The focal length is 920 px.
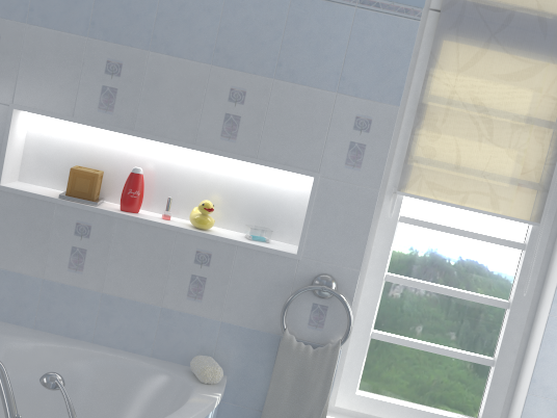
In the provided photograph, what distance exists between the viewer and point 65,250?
12.4 feet

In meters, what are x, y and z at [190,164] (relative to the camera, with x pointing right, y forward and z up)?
(-0.37, 3.88, 0.19)

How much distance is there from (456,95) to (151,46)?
4.07ft

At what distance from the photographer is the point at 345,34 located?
3582 millimetres

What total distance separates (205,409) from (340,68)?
4.59ft

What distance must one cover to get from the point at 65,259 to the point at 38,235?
15 centimetres

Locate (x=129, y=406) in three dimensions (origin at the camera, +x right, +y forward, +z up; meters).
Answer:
(-0.60, 3.68, -0.79)

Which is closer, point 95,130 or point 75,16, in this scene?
point 75,16

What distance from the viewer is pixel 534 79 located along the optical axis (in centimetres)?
371

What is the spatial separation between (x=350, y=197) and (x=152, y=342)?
101 centimetres

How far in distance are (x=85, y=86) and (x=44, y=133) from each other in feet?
1.19

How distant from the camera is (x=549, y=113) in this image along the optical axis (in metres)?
3.72

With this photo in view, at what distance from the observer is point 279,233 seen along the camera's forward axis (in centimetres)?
389

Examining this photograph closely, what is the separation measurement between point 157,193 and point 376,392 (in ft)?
4.15

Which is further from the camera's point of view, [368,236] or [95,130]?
[95,130]

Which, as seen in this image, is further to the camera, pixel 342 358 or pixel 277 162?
pixel 342 358

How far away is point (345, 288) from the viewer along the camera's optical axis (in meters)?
3.69

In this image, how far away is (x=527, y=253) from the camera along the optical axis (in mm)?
3804

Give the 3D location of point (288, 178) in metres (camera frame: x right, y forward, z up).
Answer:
(0.04, 3.86, 0.13)

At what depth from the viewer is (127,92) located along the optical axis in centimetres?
368

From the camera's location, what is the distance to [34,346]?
12.1ft
